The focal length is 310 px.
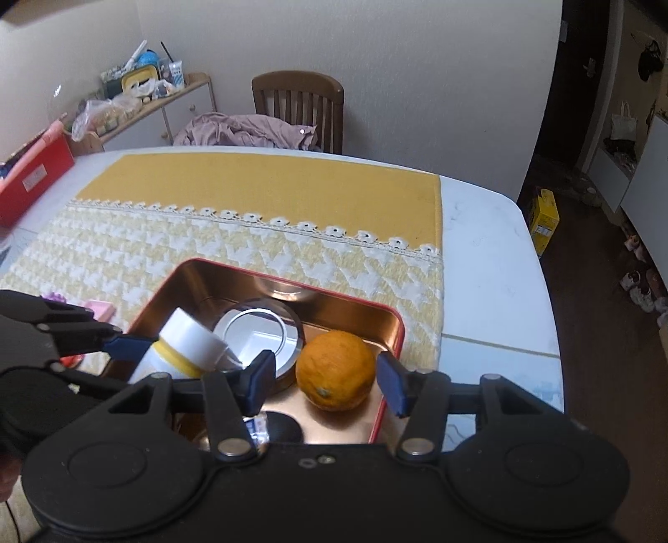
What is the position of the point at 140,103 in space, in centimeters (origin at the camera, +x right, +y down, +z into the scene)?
(-63.3, -61.6, 78.3)

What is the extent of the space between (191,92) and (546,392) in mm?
1307

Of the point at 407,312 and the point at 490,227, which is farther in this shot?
the point at 490,227

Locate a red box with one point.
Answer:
[29, 179]

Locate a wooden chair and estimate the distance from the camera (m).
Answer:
(299,106), 1.010 m

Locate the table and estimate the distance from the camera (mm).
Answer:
[488,250], 328 mm

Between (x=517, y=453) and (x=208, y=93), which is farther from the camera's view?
(x=208, y=93)

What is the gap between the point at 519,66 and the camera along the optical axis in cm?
68.7

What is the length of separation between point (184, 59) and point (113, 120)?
531 millimetres

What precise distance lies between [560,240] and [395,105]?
1.277 m

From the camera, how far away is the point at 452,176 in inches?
42.95

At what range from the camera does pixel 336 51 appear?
849 millimetres

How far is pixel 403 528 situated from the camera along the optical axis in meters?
0.037

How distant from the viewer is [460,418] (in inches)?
8.29

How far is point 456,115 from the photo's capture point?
911mm

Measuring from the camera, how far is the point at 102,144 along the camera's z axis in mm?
646

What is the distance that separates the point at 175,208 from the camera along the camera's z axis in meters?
0.399

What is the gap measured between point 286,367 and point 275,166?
0.346 m

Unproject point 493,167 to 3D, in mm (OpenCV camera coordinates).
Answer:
(637, -449, 1007)

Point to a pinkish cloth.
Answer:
[246, 129]

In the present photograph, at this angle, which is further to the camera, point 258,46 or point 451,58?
point 258,46
